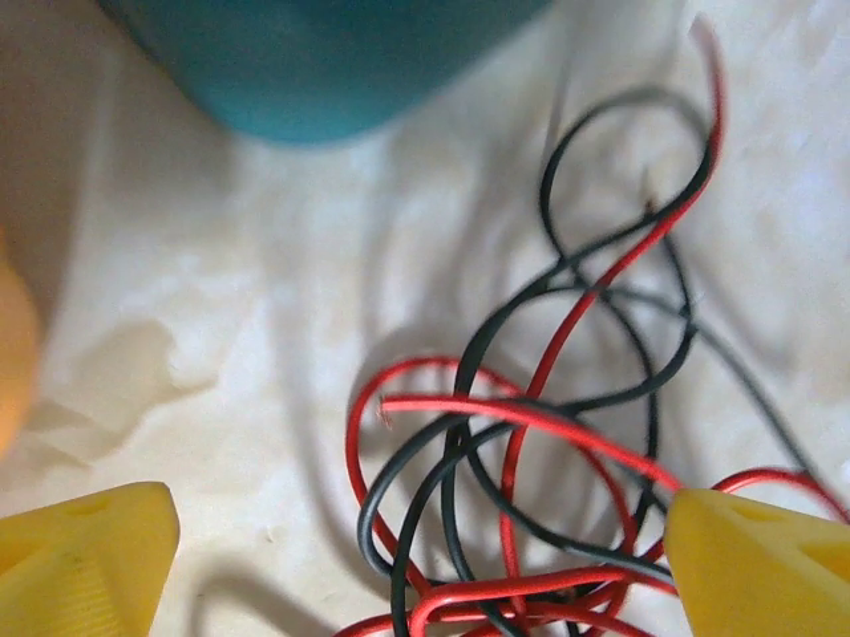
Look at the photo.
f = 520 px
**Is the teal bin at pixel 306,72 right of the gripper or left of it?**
left

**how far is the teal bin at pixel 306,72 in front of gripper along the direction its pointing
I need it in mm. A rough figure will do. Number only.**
50

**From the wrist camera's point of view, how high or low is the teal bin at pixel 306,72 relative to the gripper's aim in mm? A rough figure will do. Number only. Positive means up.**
71

